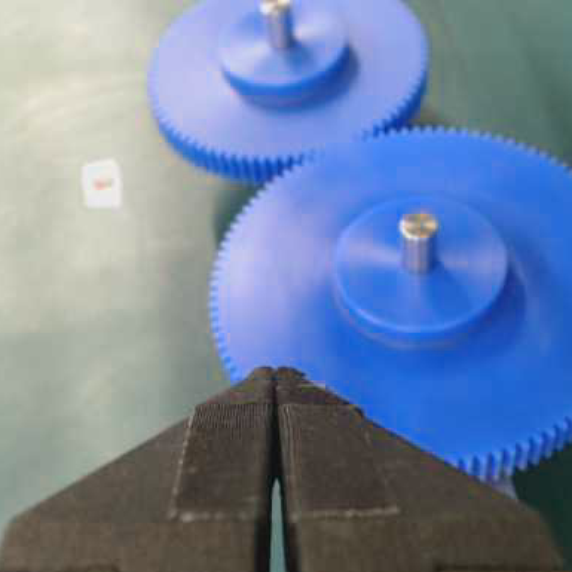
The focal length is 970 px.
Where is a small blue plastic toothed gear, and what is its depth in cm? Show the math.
Pixel: (259, 85)
Opposite edges: (149, 91), (422, 91)
Size in the image = 422 - 149 = 273 px
Actual size ≈ 11.3 cm
Depth = focal length * actual size / size in the image = 970 * 11.3 / 273 = 40.2 cm
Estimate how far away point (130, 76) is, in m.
0.490
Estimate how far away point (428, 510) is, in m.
0.096
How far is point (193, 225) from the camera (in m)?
0.429
